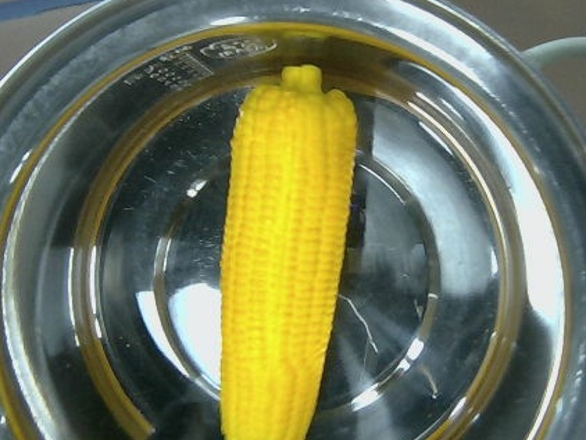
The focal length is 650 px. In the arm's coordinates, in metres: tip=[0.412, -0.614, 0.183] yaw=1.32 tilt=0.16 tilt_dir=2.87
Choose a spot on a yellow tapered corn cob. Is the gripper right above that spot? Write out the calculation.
Yellow tapered corn cob: at (293, 145)
Going straight down, the gripper lands at: (375, 320)
Gap right in the picture ≈ -0.031 m
Gap up in the picture ≈ 0.077 m
Picture right, in the arm's axes = (cos(yaw), sin(yaw)) = (cos(1.32), sin(1.32)) = (0.248, 0.969)
Picture up, in the arm's axes = (-sin(yaw), cos(yaw)) = (-0.969, 0.248)
Move = gap right × picture right + gap up × picture up = -0.031 × (0.248, 0.969) + 0.077 × (-0.969, 0.248) = (-0.082, -0.011) m
Target = tip + move = (0.412, -0.614) + (-0.082, -0.011) = (0.330, -0.625) m
Distance to move = √((-0.082)² + (-0.011)²) = 0.083 m
Lined up (within 0.02 m)? 0.083 ≥ 0.02, so no
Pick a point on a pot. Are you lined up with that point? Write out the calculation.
Pot: at (68, 299)
Going straight down, the gripper lands at: (375, 320)
Gap right in the picture ≈ -0.130 m
Gap up in the picture ≈ 0.018 m
Picture right, in the arm's axes = (cos(yaw), sin(yaw)) = (cos(1.32), sin(1.32)) = (0.248, 0.969)
Picture up, in the arm's axes = (-sin(yaw), cos(yaw)) = (-0.969, 0.248)
Move = gap right × picture right + gap up × picture up = -0.130 × (0.248, 0.969) + 0.018 × (-0.969, 0.248) = (-0.050, -0.122) m
Target = tip + move = (0.412, -0.614) + (-0.050, -0.122) = (0.362, -0.736) m
Distance to move = √((-0.050)² + (-0.122)²) = 0.132 m
Lined up (within 0.02 m)? 0.132 ≥ 0.02, so no
